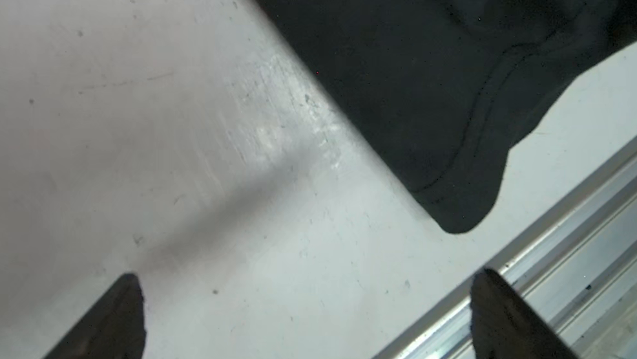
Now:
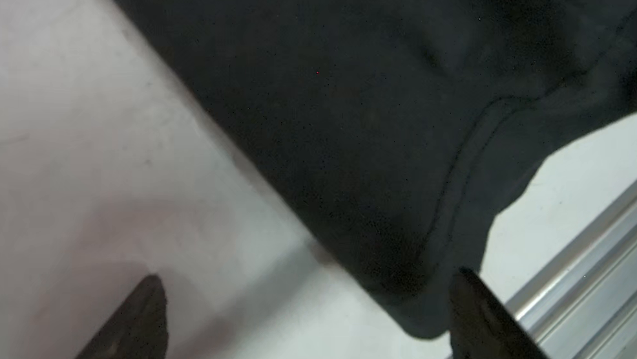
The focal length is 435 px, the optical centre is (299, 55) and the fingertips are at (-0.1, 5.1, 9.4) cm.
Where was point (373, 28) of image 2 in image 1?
out of view
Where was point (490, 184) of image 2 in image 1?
[508, 114]
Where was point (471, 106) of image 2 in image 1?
[490, 53]
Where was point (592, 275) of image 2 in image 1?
[597, 217]
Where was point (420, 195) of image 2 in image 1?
[452, 120]
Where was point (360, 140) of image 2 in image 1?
[400, 82]
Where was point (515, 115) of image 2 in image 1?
[525, 60]
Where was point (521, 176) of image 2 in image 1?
[533, 109]
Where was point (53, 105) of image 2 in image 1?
[189, 51]
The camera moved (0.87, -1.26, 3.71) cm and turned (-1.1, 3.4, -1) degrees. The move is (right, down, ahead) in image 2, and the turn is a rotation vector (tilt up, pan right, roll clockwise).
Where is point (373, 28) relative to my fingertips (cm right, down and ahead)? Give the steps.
Same point in image 1: out of view, so can't triangulate
Estimated depth ~ 9.7 cm
Right of the camera = (x - centre x) * depth / focal length = (373 - 299) * 9.7 / 435 = 1.7 cm
Down from the camera = (y - centre y) * depth / focal length = (28 - 55) * 9.7 / 435 = -0.6 cm
Offset = (right, down, depth) - fingertips = (1.7, -0.6, 9.7) - (-0.1, 5.1, 9.4) = (1.8, -5.7, 0.3) cm
If I closed now, would that point be between the fingertips? no
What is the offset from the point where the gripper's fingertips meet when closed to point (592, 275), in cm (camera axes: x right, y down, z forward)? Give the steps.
Same point in image 1: (597, 217)
Lens distortion: small
Corrected for the turn = (597, 217) rotated by (1.1, -3.4, 1) degrees = (556, 206)
Parallax in y = 206 - 275 = -69 px
Pixels from centre = 206 - 55 = 151 px
Depth = (focal length * move down - pixels from centre * move ahead) / parallax = (435 * (-1.26) - 151 * 3.71) / (-69) = (-548.1 - 560.21) / (-69) = -1108.31 / (-69) = 16.1 cm
Right of the camera ~ 10.9 cm
Down from the camera ~ 7.6 cm
Offset = (right, down, depth) - fingertips = (10.9, 7.6, 16.1) - (-0.1, 5.1, 9.4) = (11.0, 2.5, 6.7) cm
If I closed now, would that point be between the fingertips? no
